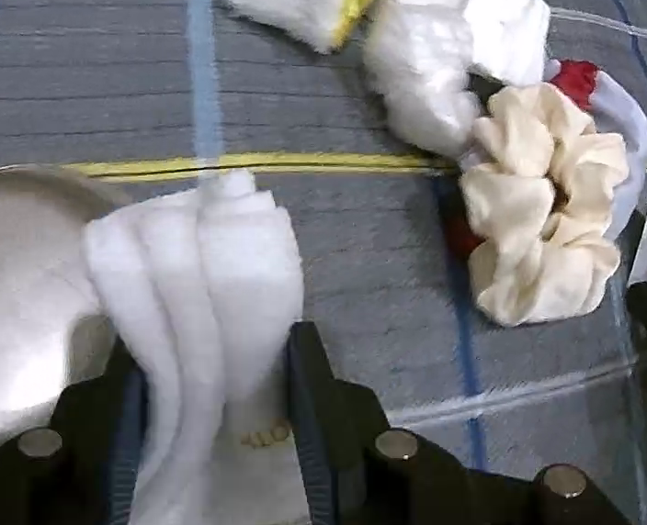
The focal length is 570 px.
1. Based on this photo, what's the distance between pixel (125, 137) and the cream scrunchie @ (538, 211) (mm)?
169 mm
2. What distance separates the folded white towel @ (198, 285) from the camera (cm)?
11.5 cm
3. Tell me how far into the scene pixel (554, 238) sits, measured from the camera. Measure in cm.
21.9 cm
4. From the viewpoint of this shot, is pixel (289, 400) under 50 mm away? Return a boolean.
False
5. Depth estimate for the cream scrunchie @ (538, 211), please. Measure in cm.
20.7 cm
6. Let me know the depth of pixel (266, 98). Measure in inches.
9.6 in
